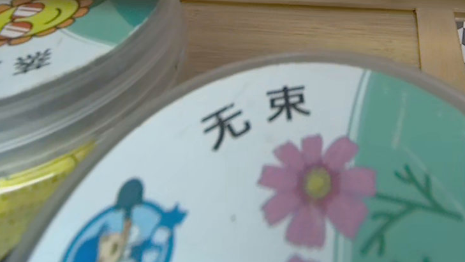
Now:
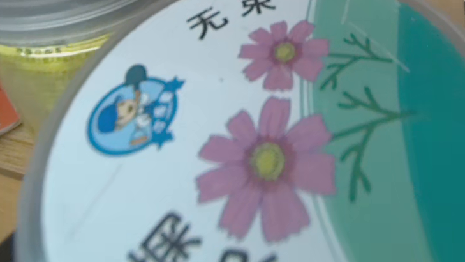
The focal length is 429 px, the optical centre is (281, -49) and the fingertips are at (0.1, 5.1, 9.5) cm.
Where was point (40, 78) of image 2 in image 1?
out of view
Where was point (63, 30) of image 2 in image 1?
[1, 158]
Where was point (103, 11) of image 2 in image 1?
[57, 127]
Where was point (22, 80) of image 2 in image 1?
out of view
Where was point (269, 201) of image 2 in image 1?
out of view
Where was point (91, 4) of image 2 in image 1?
[41, 119]
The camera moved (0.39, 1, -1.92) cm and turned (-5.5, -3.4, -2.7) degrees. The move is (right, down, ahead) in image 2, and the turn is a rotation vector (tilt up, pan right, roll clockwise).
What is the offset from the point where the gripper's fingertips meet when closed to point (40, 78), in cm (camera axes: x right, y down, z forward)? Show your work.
In image 1: out of view, so can't triangulate
Estimated depth ≈ 13.1 cm
Right of the camera ≈ -7.4 cm
Down from the camera ≈ 3.7 cm
Offset = (right, down, depth) - fingertips = (-7.4, 3.7, 13.1) - (0.1, 5.1, 9.5) = (-7.5, -1.4, 3.6) cm
Between the fingers? no
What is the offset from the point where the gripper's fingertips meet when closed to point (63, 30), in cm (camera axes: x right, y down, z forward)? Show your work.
In image 1: (1, 158)
Lens distortion: small, but non-square pixels can throw off triangulation
Estimated depth ≈ 12.6 cm
Right of the camera ≈ -6.5 cm
Down from the camera ≈ 2.2 cm
Offset = (right, down, depth) - fingertips = (-6.5, 2.2, 12.6) - (0.1, 5.1, 9.5) = (-6.6, -2.9, 3.1) cm
Between the fingers? no
